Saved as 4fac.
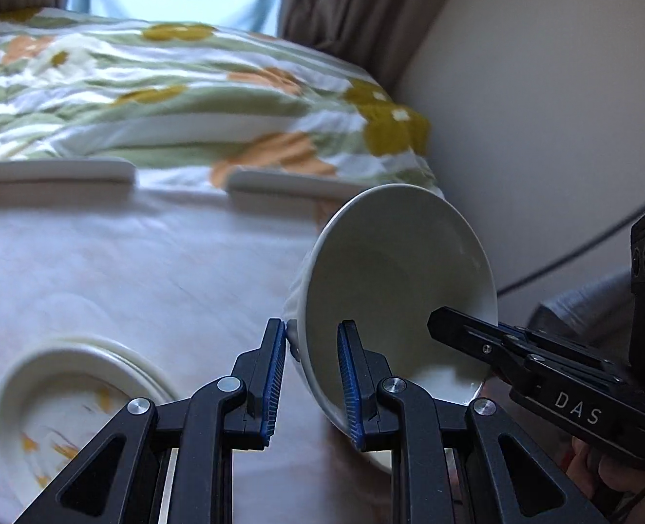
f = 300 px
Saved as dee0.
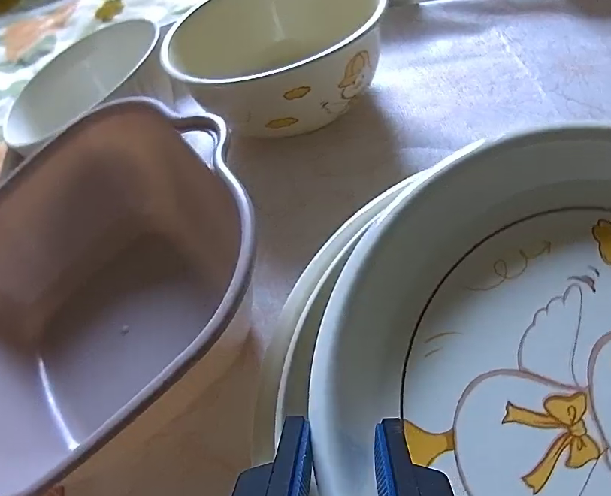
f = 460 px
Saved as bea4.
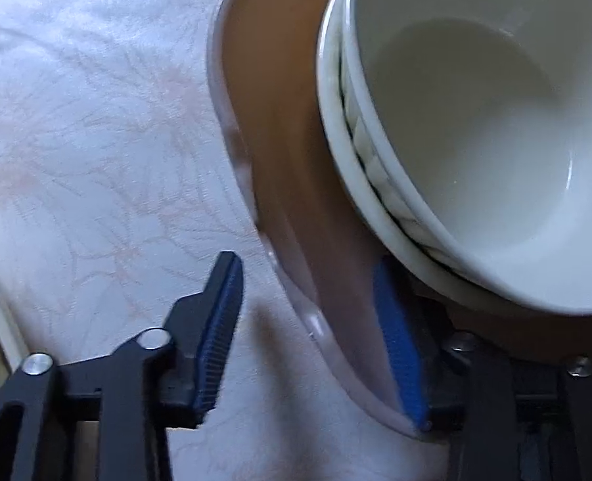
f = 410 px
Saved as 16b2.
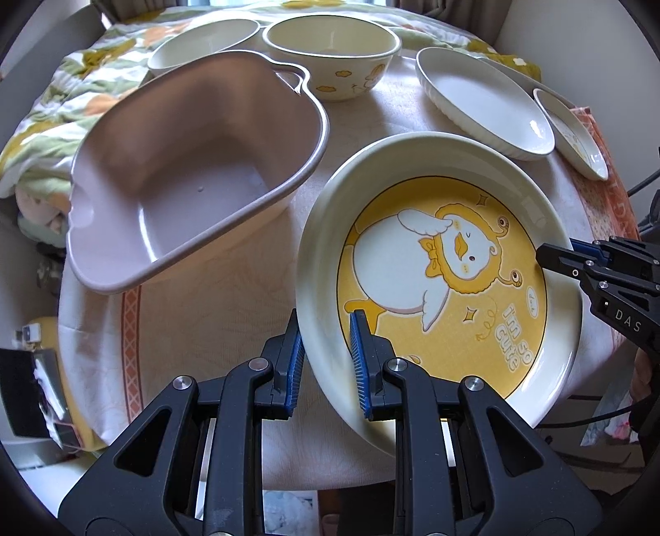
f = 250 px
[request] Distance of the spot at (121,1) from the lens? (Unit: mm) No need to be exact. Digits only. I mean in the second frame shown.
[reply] 812
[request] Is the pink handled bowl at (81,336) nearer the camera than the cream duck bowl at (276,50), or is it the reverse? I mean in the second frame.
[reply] pink handled bowl
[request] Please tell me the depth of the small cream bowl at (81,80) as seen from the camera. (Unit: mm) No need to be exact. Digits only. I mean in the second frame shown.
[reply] 278
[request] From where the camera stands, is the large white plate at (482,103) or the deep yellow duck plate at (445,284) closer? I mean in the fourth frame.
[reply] deep yellow duck plate
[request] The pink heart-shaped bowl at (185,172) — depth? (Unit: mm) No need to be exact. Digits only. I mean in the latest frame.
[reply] 157
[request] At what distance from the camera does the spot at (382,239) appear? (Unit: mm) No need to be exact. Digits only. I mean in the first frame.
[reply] 146
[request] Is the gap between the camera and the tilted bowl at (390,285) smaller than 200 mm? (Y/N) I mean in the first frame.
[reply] Y
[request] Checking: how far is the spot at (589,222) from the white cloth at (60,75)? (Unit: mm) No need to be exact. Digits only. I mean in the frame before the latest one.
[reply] 201
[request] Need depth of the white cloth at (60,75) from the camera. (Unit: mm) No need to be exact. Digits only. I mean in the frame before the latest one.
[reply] 137
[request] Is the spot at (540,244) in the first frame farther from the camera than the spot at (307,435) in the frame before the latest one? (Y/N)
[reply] Y
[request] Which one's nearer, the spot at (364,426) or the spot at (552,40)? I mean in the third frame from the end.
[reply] spot at (364,426)
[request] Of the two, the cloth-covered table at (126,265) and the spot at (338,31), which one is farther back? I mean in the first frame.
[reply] spot at (338,31)
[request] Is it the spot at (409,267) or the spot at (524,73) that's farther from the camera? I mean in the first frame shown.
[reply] spot at (524,73)
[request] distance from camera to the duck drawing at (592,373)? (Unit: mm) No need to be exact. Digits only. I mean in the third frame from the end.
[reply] 121
